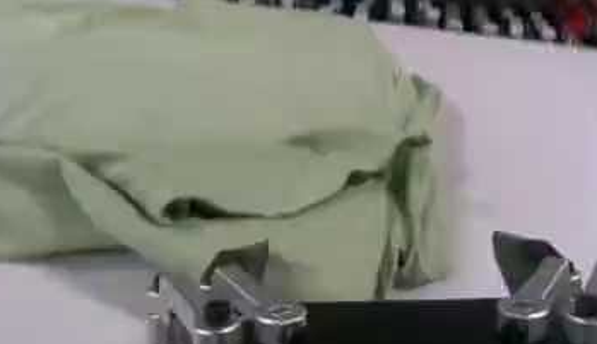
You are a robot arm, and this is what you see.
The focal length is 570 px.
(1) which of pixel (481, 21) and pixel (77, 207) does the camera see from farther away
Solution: The more distant is pixel (481, 21).
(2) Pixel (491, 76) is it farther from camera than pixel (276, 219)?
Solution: yes
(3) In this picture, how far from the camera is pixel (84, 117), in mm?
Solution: Around 370 millimeters.
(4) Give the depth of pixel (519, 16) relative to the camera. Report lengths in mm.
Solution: Depth: 1346 millimeters.
